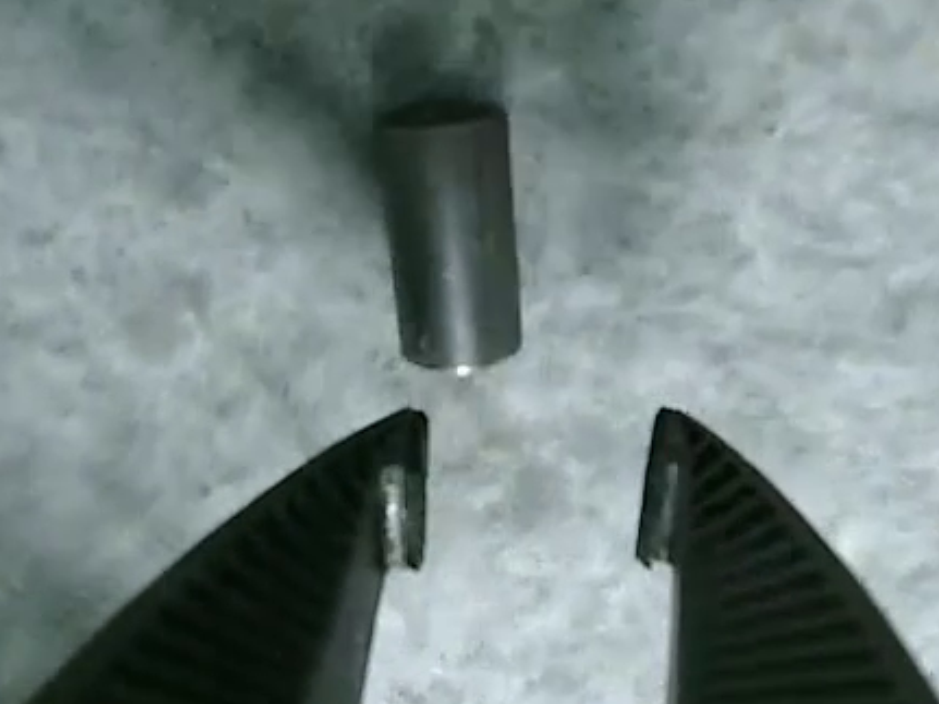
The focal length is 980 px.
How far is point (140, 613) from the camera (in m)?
0.09
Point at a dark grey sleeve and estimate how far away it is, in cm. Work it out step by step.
Location: (454, 238)
Endpoints: (438, 100), (458, 370)
Apparent size = √((458 - 438)² + (370 - 100)²) = 271 px
Actual size ≈ 3.9 cm
Distance from the camera = focal length × actual size / apparent size = 980 × 3.9 / 271 = 14.1 cm
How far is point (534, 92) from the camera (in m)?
0.14
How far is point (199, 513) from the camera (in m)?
0.16
